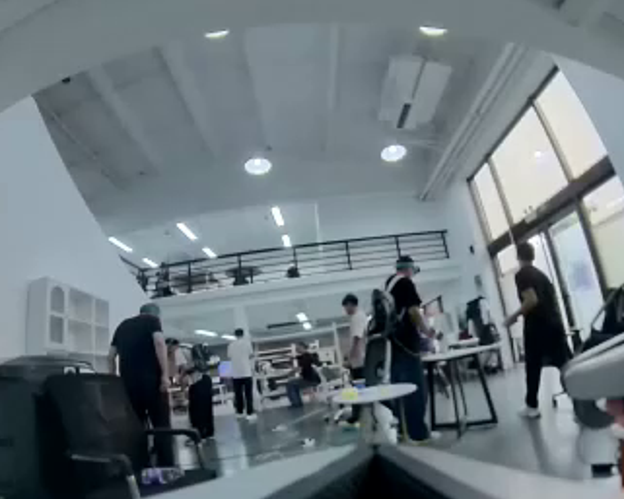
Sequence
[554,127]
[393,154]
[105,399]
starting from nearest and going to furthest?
1. [105,399]
2. [554,127]
3. [393,154]

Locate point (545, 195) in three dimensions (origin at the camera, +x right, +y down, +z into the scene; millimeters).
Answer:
(3698, -1032, 3897)

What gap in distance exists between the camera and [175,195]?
6.960 meters

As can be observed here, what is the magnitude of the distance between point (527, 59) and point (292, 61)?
3651mm

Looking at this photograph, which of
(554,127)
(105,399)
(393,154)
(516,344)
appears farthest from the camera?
(393,154)

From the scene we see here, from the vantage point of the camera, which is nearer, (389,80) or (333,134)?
(389,80)

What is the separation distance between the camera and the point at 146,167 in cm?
669.0

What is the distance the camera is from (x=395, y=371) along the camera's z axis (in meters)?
2.435

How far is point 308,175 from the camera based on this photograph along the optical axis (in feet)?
22.632

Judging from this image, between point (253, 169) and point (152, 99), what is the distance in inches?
93.63

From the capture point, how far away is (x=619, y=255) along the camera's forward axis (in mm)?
2607

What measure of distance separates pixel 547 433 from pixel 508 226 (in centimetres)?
437.9

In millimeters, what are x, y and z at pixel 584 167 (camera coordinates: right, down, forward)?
(3685, -1324, 3065)

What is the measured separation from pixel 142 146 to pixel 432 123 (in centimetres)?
611.7

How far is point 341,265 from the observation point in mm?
6714

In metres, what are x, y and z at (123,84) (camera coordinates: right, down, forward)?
(-3.433, -3.040, 4.799)

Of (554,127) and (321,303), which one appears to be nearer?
(554,127)

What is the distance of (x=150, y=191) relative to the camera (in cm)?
694.5

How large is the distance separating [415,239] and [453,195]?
139.1 cm

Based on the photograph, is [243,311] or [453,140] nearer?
[453,140]

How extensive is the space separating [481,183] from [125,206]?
8.229m

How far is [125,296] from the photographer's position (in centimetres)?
385.9

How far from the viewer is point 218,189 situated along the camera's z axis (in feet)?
22.789
